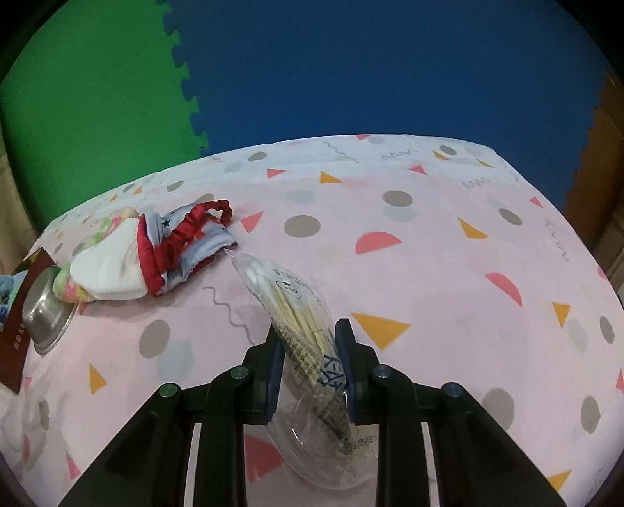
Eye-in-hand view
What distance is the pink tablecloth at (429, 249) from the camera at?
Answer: around 178 mm
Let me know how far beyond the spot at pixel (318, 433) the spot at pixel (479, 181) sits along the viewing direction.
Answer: around 161 mm
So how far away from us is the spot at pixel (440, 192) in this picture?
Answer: around 236 mm
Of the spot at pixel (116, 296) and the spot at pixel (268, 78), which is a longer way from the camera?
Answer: the spot at pixel (268, 78)
